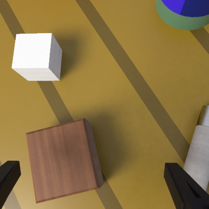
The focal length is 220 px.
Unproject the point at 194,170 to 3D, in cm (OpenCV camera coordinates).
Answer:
(4.9, 3.6, 12.0)

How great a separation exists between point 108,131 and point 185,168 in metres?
0.050

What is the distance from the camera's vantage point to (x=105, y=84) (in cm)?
15.1

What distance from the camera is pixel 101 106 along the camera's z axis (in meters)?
0.147

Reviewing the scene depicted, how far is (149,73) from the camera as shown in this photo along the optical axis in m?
0.149

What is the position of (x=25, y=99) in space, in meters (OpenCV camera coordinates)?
(-0.055, -0.004, 0.154)

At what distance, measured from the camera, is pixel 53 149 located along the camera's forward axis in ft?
0.395

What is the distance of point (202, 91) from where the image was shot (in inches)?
5.64

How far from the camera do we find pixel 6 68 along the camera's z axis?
0.161 metres

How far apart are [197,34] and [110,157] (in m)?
0.103

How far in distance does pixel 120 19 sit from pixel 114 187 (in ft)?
0.379

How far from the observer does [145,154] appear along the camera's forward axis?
0.138 m

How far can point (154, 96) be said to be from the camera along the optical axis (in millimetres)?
145

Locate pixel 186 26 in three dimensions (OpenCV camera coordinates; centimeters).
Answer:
(5.6, -5.3, 14.9)

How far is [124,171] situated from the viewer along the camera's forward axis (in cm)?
13.7
